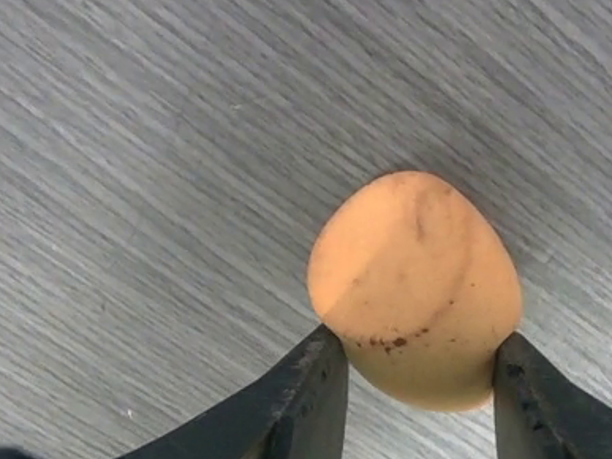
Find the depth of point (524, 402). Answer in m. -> 0.095 meters
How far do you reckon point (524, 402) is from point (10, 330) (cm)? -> 13.2 centimeters
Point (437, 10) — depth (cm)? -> 13.7 centimeters
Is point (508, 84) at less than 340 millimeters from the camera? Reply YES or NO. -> YES
